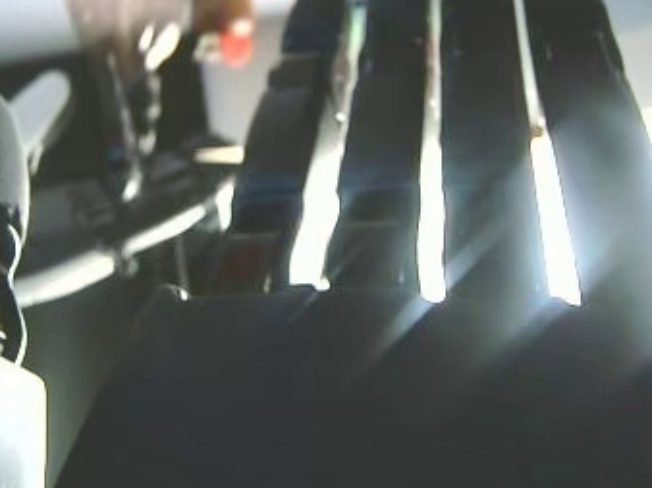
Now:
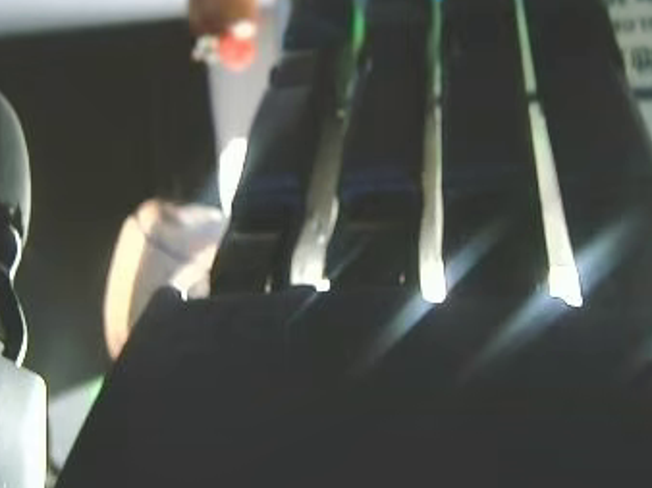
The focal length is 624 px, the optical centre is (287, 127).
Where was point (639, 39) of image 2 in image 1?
out of view
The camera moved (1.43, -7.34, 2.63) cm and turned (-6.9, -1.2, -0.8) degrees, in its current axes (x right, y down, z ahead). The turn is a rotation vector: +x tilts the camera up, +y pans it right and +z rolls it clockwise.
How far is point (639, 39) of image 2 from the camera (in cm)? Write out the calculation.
Same point in image 1: out of view, so can't triangulate
Depth by eye ≈ 18.6 cm
